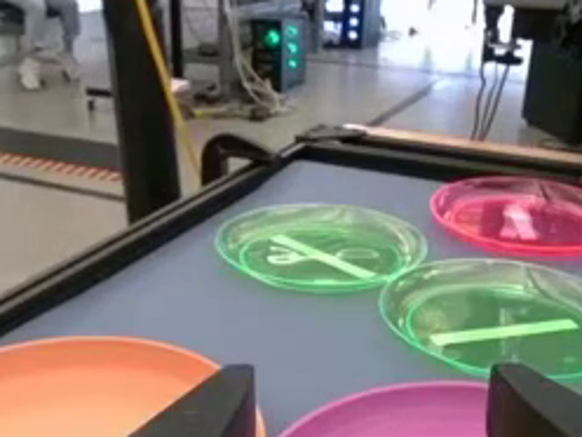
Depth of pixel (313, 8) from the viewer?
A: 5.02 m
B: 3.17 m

A

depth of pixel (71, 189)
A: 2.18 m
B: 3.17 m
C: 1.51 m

B

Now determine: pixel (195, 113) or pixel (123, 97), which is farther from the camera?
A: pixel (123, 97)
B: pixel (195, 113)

B

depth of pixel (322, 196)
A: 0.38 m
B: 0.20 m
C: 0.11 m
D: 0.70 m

D

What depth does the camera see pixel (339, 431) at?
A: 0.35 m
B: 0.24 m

A

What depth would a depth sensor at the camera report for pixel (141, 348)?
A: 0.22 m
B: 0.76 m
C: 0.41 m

C

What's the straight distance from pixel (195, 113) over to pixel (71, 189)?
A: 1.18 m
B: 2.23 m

A

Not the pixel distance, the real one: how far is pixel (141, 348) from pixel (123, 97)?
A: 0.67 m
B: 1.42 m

B

